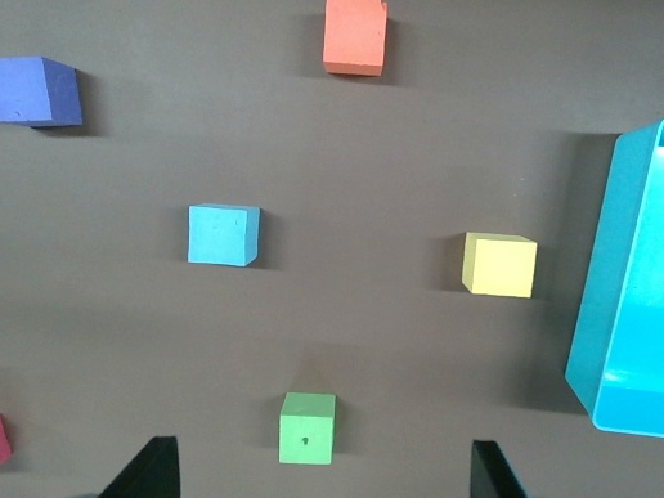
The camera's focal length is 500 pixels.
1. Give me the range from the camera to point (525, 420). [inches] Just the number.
23.7
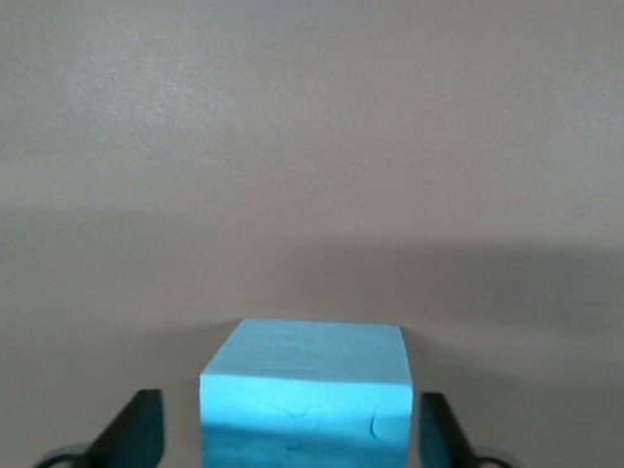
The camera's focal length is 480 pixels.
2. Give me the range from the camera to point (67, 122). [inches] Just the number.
7.6
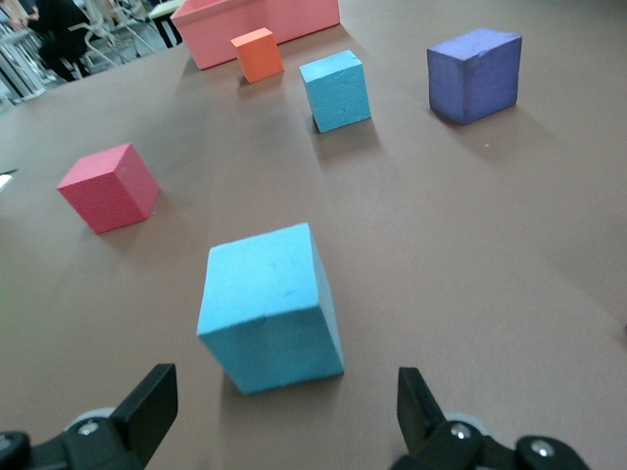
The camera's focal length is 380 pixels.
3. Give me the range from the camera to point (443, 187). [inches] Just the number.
12.0
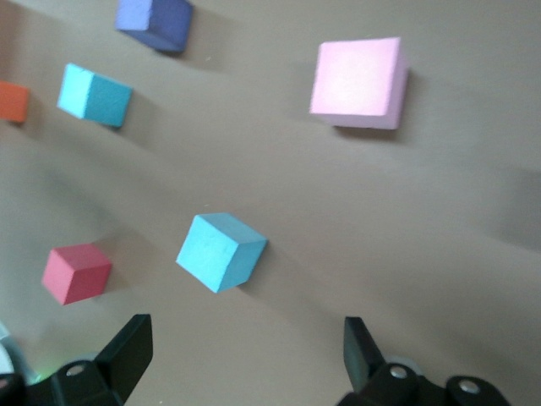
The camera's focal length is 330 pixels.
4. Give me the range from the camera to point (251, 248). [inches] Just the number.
13.8
